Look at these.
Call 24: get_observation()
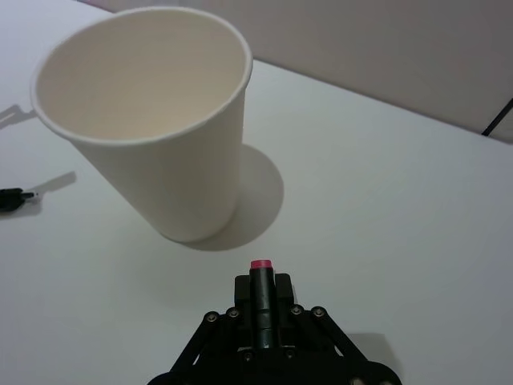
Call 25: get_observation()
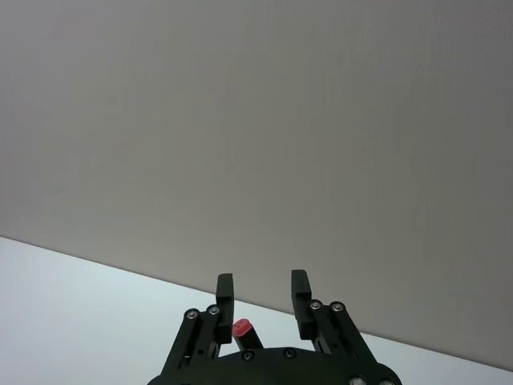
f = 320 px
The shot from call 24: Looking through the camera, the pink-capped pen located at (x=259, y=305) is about 148 millimetres away.
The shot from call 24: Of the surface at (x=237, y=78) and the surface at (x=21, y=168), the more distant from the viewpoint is the surface at (x=21, y=168).
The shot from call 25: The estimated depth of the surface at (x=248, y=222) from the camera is 360 millimetres.
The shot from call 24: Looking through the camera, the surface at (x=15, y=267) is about 200 millimetres away.
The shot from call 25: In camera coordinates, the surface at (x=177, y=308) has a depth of 428 millimetres.
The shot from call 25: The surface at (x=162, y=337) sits 392 millimetres from the camera.
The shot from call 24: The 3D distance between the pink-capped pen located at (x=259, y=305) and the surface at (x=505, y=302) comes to 155 millimetres.
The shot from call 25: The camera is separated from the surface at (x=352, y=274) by 328 millimetres.
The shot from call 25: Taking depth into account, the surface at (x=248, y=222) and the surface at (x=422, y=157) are 190 millimetres apart.
